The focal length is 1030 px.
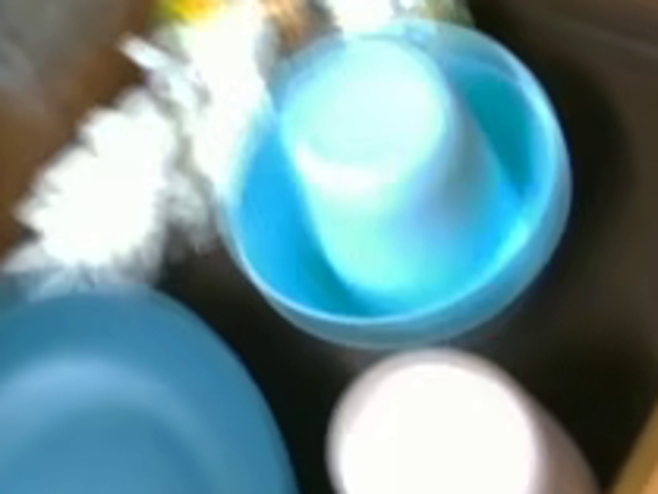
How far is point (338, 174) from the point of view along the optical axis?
32.2 centimetres

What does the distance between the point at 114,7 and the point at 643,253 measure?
0.884 feet

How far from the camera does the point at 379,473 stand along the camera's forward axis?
0.939 feet

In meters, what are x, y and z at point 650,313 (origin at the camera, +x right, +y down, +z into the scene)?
(0.105, 0.022, 0.370)

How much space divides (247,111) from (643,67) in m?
0.147

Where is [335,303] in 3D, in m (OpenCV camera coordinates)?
(0.001, 0.020, 0.371)

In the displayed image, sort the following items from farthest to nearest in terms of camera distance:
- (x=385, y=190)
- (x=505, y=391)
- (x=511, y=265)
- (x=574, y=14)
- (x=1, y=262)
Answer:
(x=1, y=262), (x=574, y=14), (x=511, y=265), (x=385, y=190), (x=505, y=391)

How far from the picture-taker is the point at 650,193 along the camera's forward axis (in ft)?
1.266

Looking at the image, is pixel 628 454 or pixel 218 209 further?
pixel 218 209

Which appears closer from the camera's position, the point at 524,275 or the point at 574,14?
the point at 524,275

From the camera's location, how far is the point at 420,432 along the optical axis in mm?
287

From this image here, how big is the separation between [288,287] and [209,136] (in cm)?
7.2

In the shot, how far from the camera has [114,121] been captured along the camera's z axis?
420 millimetres

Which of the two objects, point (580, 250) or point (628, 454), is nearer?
point (628, 454)

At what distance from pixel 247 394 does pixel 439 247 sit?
3.17 inches

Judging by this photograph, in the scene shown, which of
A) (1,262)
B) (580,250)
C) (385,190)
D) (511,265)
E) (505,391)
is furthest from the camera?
(1,262)

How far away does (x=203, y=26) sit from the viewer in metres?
0.415

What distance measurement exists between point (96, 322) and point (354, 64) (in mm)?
144

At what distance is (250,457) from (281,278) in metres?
0.064

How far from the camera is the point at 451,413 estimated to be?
0.942 ft

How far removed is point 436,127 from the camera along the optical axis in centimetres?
31.9

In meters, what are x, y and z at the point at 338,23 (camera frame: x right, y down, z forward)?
(0.002, -0.092, 0.426)

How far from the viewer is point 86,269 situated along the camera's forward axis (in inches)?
16.61
